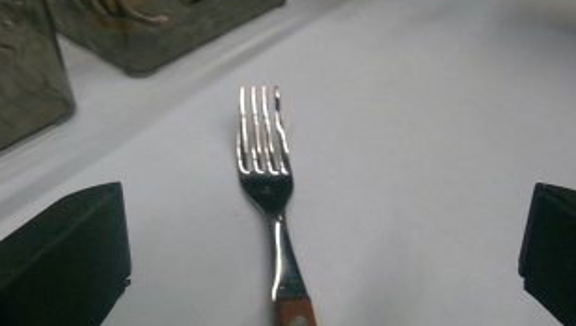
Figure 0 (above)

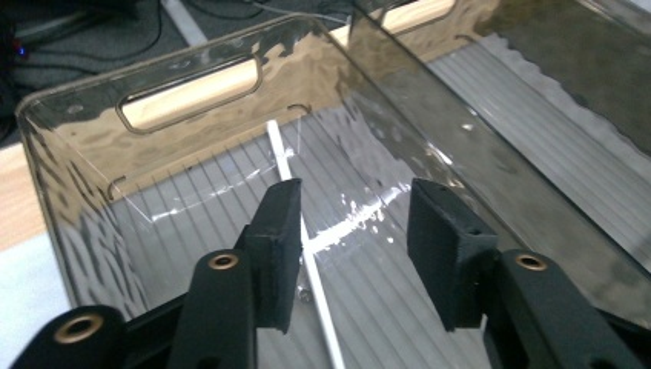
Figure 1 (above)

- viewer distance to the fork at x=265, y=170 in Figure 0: 19 cm
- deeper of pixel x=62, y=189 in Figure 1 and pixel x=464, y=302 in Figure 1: Pixel x=62, y=189 in Figure 1
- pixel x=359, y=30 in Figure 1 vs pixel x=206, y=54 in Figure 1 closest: Pixel x=206, y=54 in Figure 1
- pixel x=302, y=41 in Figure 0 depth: 28 cm
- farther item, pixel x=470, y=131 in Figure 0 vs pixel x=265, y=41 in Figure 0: Pixel x=265, y=41 in Figure 0
